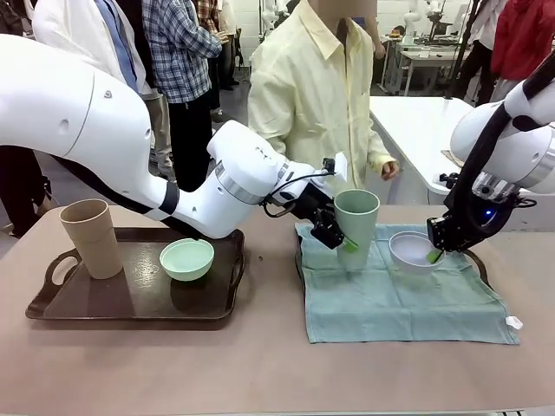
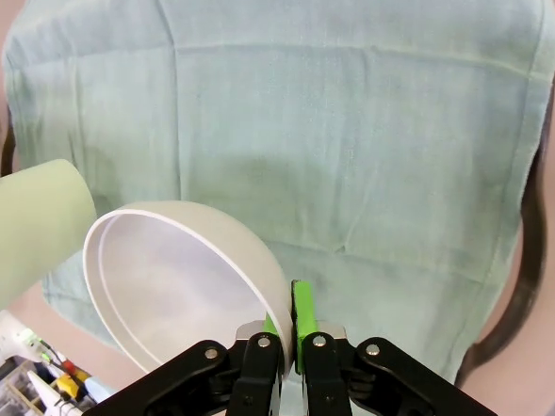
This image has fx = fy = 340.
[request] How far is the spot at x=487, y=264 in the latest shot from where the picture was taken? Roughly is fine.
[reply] Roughly 153 mm
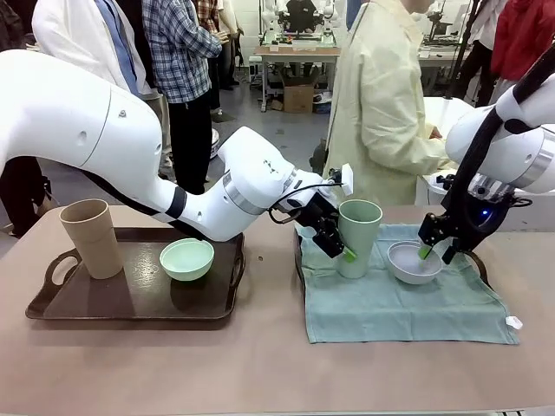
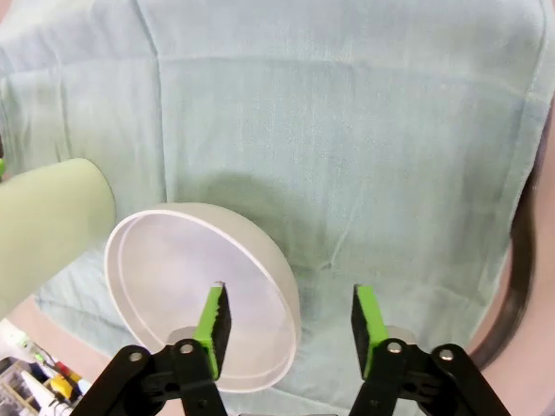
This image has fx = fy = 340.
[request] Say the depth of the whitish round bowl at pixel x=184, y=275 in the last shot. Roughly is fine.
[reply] Roughly 194 mm
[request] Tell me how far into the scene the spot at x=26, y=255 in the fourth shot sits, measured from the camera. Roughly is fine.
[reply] Roughly 153 mm
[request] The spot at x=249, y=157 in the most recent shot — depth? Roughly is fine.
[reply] Roughly 177 mm
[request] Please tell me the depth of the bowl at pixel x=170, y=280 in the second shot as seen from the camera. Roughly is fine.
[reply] Roughly 167 mm
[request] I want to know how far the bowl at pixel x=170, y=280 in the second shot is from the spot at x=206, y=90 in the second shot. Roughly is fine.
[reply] Roughly 105 mm
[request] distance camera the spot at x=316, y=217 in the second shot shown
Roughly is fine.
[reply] Roughly 184 mm
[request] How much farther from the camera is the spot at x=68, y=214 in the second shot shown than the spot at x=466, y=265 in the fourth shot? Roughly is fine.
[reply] 32 mm
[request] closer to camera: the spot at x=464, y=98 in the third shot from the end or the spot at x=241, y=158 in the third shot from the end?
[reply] The spot at x=464, y=98 in the third shot from the end
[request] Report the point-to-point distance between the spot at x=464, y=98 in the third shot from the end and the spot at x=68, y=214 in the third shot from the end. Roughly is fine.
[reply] Roughly 229 mm
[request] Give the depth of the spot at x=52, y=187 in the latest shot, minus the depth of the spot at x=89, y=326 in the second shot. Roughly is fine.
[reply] -115 mm
